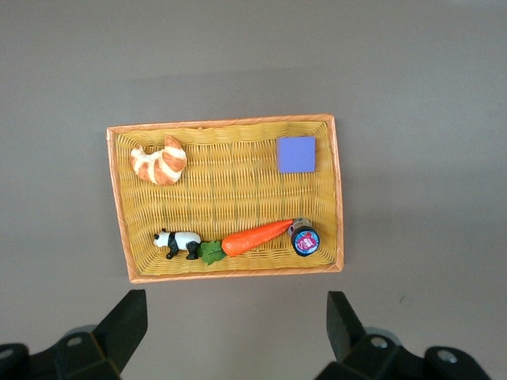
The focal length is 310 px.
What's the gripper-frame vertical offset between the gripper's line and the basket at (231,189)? Up 3.1 cm.
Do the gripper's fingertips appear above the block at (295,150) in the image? No.
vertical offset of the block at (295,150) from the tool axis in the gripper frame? Up 10.3 cm.
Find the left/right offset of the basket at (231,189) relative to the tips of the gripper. Left 3.8 cm.
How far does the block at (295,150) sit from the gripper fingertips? 39.6 cm.
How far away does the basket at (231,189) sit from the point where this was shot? 60.0 cm.
